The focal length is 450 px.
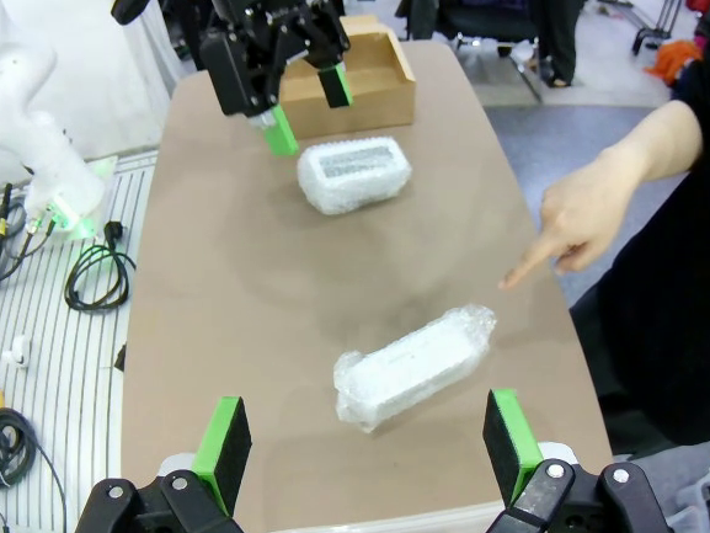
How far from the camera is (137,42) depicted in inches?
63.66

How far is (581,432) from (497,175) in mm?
406

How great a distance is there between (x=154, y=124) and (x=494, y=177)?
5.773ft

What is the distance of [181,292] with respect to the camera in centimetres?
59.8

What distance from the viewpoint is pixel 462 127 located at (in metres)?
0.742

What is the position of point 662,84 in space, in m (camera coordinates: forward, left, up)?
(2.349, -2.068, 1.245)

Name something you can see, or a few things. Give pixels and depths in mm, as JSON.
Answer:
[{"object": "open cardboard box", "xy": [378, 65], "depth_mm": 837}]

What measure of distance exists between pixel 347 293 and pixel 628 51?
3238 mm

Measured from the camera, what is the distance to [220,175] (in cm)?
71.4

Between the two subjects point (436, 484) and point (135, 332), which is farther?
point (135, 332)

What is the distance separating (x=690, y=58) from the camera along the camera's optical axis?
2138 mm

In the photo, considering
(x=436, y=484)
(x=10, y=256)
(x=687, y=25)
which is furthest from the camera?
(x=687, y=25)

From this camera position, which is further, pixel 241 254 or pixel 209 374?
pixel 241 254

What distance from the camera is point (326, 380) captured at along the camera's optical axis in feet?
1.709

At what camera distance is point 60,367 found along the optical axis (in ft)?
2.245

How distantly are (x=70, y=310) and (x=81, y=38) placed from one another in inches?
53.02

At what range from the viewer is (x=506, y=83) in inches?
89.72

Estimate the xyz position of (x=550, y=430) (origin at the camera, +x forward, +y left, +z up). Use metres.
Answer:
(0.468, -0.229, -0.191)
